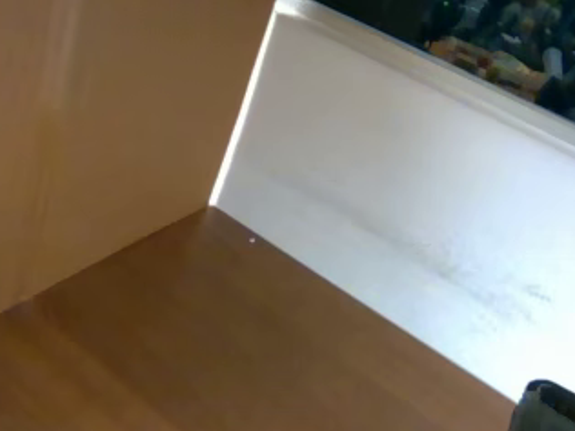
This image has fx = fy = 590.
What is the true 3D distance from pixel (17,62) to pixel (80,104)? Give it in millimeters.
About 109 mm.
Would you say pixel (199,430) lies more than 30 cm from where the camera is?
Yes.
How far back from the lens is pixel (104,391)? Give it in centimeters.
About 64.7 cm.
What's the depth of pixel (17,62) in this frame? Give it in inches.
About 20.0 in.
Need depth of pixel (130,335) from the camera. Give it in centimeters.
About 73.1 cm.
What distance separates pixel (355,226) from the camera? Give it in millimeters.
About 956 mm.
